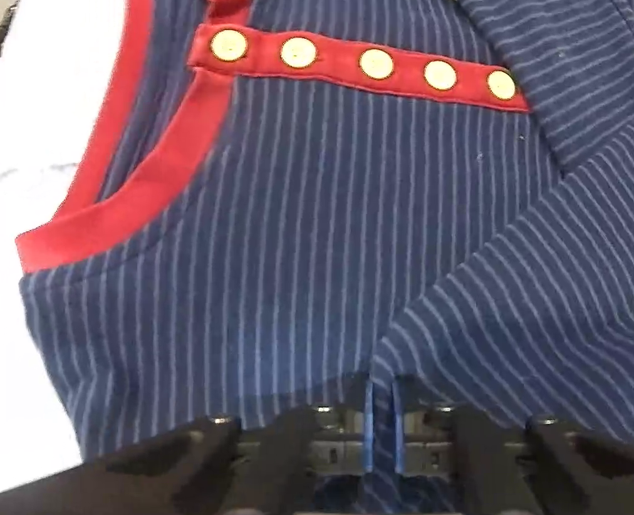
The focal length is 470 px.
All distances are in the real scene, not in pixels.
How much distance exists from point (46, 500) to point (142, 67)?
0.156m

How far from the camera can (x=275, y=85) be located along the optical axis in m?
0.164

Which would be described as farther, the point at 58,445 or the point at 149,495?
the point at 58,445

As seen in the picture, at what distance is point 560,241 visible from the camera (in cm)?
14.7

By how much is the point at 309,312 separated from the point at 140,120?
96 millimetres

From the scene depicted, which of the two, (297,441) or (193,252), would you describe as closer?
(297,441)

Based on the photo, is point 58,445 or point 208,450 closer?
point 208,450

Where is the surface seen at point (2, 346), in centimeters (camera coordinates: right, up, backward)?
(-13.0, -3.3, -15.6)

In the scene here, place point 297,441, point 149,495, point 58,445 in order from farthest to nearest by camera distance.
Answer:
point 58,445
point 297,441
point 149,495

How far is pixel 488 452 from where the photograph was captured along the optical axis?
0.079 metres

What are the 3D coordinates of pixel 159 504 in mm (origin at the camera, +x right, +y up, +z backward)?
(-27, -40, -66)

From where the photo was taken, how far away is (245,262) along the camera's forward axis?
0.154 m

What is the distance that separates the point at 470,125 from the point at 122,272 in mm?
140

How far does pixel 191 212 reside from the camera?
15.4 centimetres

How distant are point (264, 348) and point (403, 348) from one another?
0.045 metres

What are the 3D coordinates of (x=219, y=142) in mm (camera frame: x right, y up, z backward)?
(-35, 40, -159)

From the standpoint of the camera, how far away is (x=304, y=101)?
164 mm

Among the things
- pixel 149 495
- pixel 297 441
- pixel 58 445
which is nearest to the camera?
pixel 149 495

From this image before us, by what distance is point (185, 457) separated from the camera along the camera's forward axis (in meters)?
0.084

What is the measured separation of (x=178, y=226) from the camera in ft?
0.499

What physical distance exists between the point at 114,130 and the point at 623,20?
247 millimetres

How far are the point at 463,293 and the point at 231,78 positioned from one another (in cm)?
11.3

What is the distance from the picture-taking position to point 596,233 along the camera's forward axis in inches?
5.80
